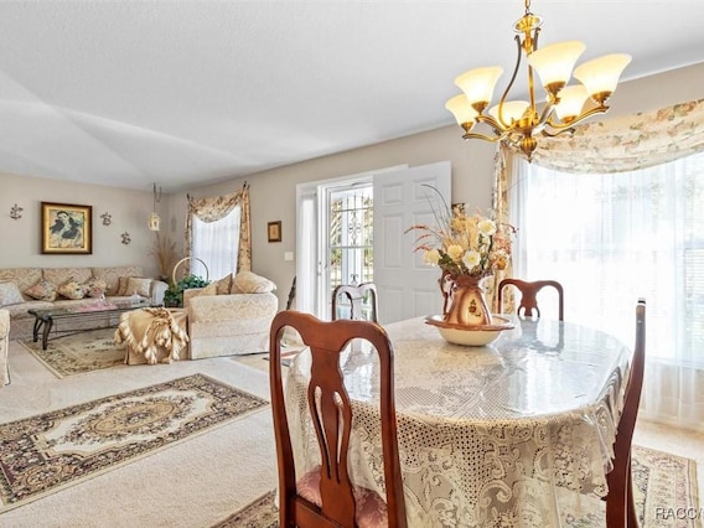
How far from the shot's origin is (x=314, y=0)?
185 centimetres

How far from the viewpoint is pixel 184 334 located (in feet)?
12.5

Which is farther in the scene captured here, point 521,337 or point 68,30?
point 68,30

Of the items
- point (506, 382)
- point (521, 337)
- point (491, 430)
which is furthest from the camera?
point (521, 337)

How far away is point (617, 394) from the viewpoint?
4.10 feet

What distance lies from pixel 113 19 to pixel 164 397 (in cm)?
254

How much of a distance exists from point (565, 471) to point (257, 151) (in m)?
4.32

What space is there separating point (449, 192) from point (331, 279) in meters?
1.94

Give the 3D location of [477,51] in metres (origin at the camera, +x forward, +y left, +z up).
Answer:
(2.26, -0.77, 1.31)

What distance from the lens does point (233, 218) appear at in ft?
19.3

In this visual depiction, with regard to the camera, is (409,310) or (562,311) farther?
(409,310)

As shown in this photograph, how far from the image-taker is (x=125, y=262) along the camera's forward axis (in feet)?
21.7

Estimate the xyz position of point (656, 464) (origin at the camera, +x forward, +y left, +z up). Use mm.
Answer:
(2010, -1660, -1092)

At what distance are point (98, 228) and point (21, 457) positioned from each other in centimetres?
523

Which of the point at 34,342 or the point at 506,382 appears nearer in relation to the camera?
the point at 506,382

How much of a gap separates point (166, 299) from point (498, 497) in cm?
532

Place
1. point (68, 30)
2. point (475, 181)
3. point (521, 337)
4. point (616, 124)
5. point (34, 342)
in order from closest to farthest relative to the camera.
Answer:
point (521, 337)
point (68, 30)
point (616, 124)
point (475, 181)
point (34, 342)

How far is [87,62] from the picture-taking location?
2.51 m

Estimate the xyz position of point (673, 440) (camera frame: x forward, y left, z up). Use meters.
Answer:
(2.29, -2.00, -1.10)

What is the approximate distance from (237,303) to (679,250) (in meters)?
3.87

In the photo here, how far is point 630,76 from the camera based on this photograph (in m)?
2.58

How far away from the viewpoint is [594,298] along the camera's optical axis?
9.07 ft

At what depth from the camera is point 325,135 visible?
381 centimetres
